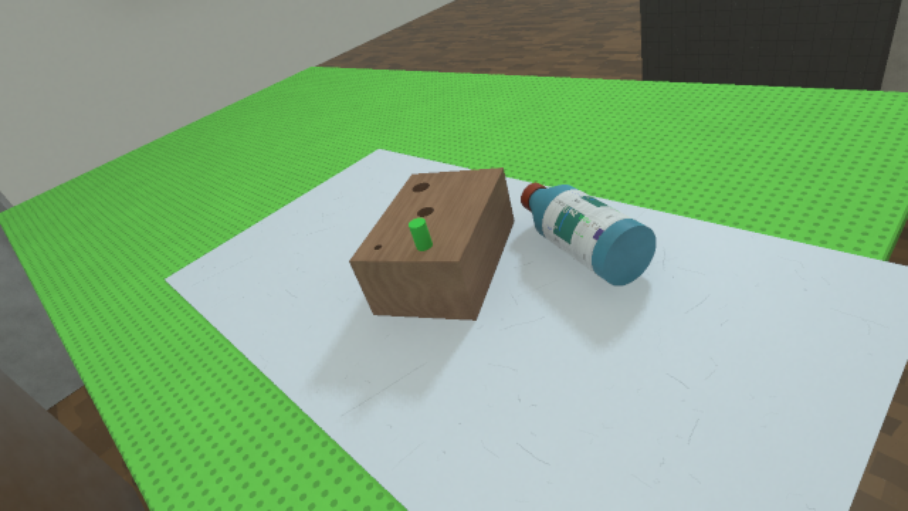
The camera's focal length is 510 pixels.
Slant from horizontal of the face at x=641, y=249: 90 deg
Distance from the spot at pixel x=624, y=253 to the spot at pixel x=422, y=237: 16.9 cm
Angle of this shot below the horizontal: 35 deg
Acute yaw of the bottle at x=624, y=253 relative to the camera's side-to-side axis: 63 deg
